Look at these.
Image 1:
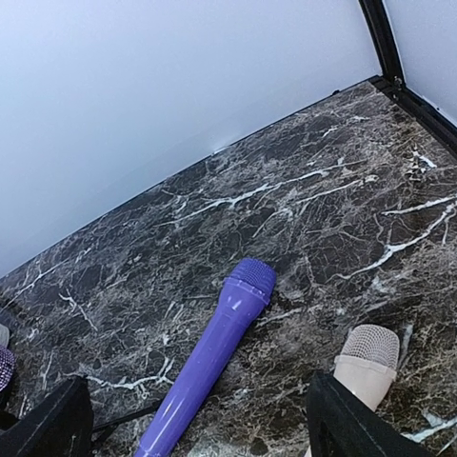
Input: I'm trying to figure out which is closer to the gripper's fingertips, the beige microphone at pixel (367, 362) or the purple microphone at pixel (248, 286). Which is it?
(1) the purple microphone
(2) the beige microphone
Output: 2
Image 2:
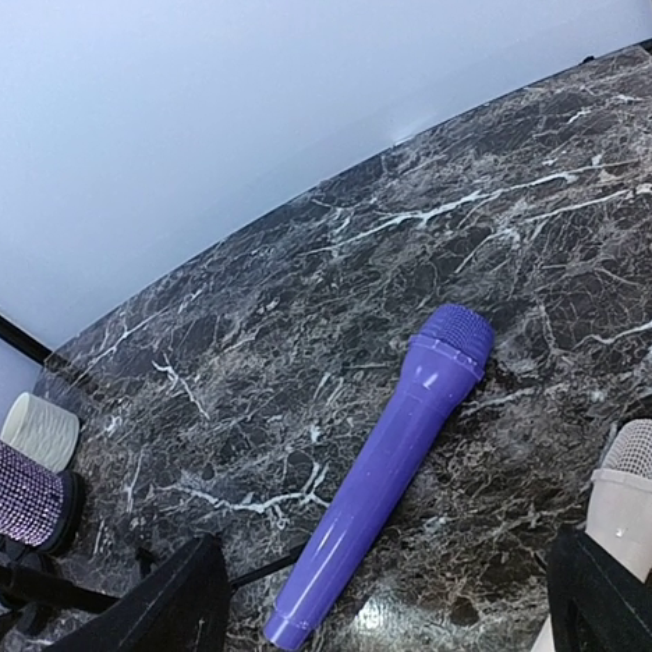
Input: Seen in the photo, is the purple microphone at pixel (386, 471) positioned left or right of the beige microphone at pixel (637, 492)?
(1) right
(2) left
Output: 2
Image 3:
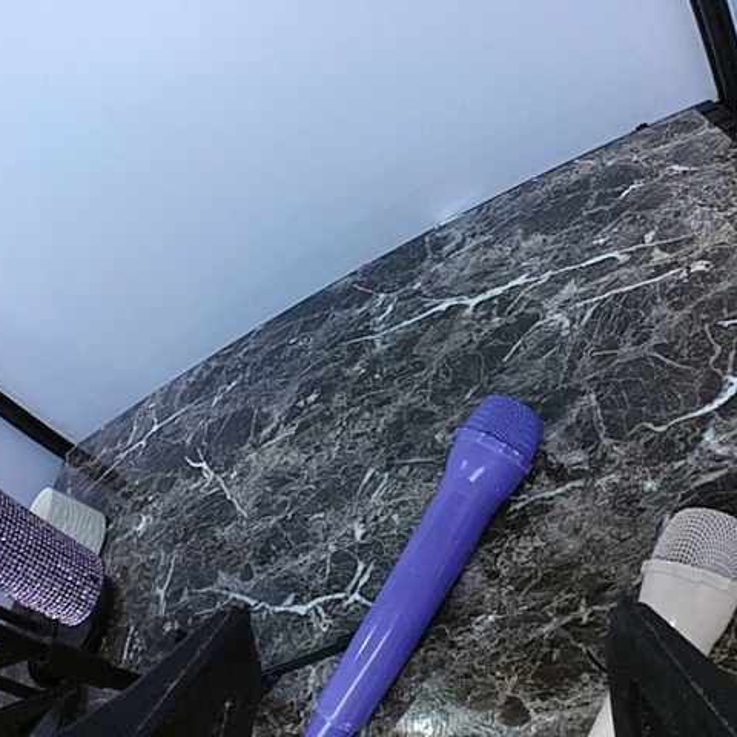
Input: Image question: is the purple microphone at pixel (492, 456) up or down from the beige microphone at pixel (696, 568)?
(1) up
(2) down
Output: 1
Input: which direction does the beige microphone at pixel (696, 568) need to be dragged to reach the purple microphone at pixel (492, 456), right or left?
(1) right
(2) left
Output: 2
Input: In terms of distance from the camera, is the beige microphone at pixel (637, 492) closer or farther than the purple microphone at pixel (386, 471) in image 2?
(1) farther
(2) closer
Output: 2
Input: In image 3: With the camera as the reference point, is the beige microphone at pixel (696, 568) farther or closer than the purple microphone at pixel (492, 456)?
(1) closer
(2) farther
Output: 1
